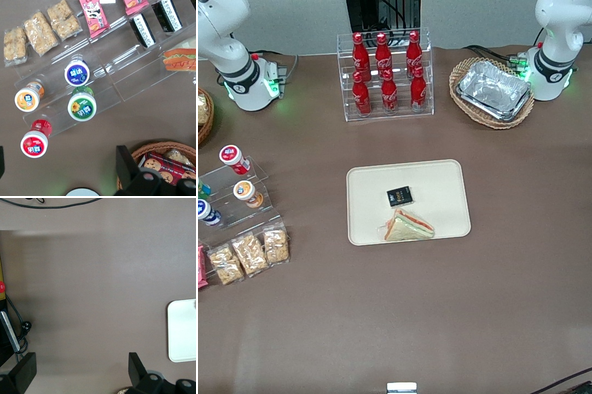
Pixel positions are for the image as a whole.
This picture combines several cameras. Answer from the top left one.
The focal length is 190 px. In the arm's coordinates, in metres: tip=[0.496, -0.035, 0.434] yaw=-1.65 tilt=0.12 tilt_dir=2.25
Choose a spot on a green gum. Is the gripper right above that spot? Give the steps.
Green gum: at (81, 107)
Going straight down, the gripper lands at: (80, 80)
Error right in the image ~ 0.005 m
Error up in the image ~ -0.041 m
Image right, in the arm's axes = (cos(yaw), sin(yaw)) = (cos(-1.65), sin(-1.65)) = (-0.079, -0.997)
Image up, in the arm's axes = (-sin(yaw), cos(yaw)) = (0.997, -0.079)
Move = error right * image right + error up * image up = 0.005 * (-0.079, -0.997) + (-0.041) * (0.997, -0.079) = (-0.041, -0.002) m
New position = tip + move = (0.496, -0.035) + (-0.041, -0.002) = (0.455, -0.037) m
Distance to move = sqrt((-0.041)**2 + (-0.002)**2) = 0.041 m
Lined up (within 0.02 m)? 0.041 >= 0.02, so no
